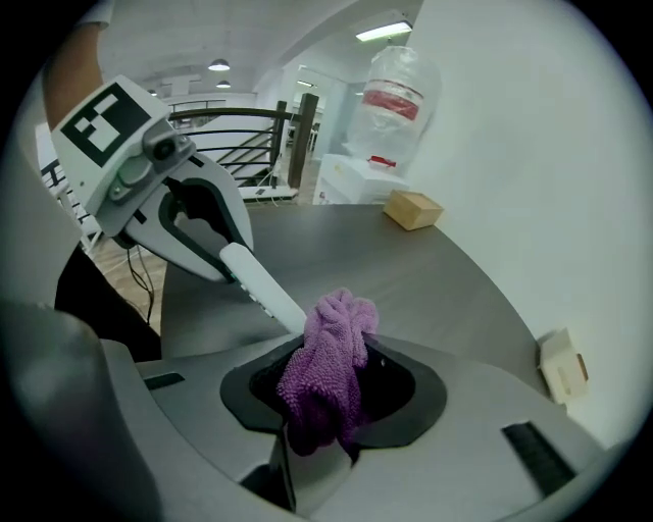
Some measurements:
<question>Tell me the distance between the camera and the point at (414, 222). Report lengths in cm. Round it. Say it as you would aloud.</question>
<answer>forty-two centimetres</answer>
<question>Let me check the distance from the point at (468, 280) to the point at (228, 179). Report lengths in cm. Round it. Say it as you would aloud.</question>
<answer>fifty-six centimetres</answer>
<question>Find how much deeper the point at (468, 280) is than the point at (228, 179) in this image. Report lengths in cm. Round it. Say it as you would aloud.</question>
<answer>twenty-three centimetres</answer>
